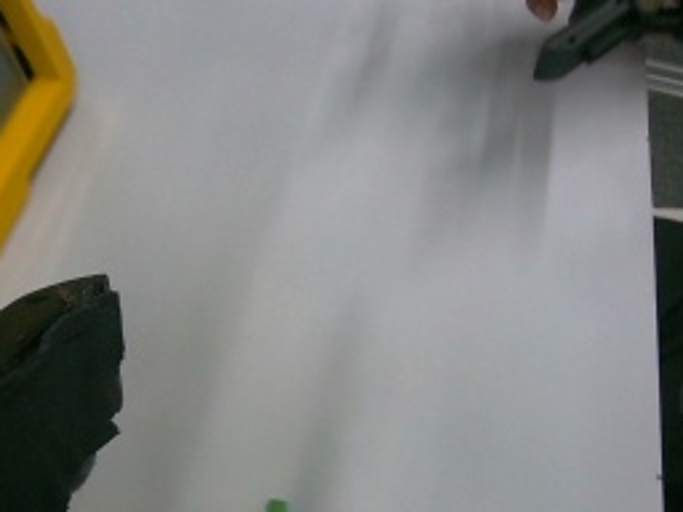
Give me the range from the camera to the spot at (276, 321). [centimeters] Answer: The range from the camera to the spot at (276, 321) is 27.9 cm.
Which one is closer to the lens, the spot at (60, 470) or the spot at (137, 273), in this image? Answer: Of the spot at (60, 470) and the spot at (137, 273), nearest the camera position is the spot at (60, 470).
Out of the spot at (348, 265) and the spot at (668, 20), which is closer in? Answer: Between the spot at (348, 265) and the spot at (668, 20), the one closer to the camera is the spot at (668, 20).
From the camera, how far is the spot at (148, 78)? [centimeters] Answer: By my estimate, the spot at (148, 78) is 35.3 cm from the camera.
